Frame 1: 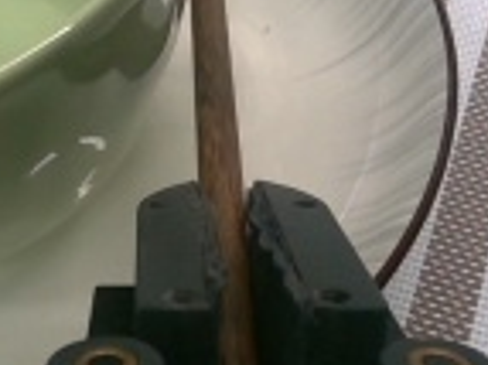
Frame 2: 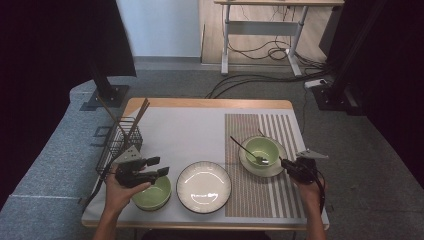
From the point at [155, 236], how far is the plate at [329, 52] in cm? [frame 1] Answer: 9.6 cm
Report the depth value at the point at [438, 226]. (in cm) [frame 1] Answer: 15.8 cm
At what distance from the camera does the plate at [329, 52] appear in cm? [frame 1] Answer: 16.9 cm
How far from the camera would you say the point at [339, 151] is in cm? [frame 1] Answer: 15.4 cm
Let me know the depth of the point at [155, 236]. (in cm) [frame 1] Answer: 8.4 cm
